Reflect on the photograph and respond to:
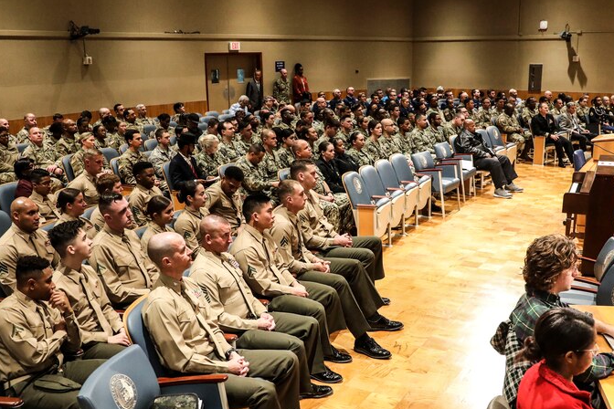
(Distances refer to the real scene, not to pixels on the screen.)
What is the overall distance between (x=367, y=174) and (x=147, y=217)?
102 inches

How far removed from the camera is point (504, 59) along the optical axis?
698 inches

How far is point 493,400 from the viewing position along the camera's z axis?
223 centimetres

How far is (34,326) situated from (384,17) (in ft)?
54.6

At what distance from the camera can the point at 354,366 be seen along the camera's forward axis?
4284 mm

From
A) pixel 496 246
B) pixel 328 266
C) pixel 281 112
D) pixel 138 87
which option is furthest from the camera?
pixel 138 87

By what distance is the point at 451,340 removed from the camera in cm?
459

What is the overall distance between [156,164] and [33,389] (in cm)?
448

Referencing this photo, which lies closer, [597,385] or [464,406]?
[597,385]

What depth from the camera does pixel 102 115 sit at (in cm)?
921

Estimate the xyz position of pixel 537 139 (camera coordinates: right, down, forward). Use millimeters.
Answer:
(4419, -1247, 12133)

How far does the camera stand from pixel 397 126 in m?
10.0

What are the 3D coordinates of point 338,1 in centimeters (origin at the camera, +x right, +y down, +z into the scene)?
(81, -515, 1644)

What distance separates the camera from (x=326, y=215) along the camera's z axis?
6.37 metres

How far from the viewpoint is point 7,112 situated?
32.6ft

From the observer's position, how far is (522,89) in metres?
17.5

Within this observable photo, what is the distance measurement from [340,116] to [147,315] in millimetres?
8136

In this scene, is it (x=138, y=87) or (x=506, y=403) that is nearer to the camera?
(x=506, y=403)

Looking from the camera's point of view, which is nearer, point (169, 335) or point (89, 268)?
point (169, 335)

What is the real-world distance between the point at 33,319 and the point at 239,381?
1021mm

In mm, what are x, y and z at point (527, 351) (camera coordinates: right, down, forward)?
(830, 555, 2347)

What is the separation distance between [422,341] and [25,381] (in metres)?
2.67

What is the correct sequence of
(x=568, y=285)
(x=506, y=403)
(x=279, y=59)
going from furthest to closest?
1. (x=279, y=59)
2. (x=568, y=285)
3. (x=506, y=403)
